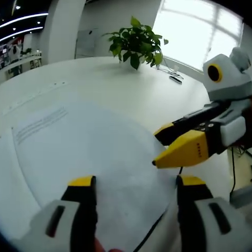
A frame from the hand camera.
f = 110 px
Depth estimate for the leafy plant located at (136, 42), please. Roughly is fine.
52 centimeters
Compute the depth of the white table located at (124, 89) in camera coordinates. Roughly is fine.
38 centimeters
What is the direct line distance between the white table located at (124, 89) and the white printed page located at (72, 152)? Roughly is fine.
29 centimeters
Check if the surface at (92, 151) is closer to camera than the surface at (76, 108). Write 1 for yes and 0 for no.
1
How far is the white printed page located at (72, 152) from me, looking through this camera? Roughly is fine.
15 centimeters
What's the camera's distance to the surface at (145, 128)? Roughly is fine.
22 centimeters
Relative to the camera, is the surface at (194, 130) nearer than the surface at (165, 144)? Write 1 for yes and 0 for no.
1
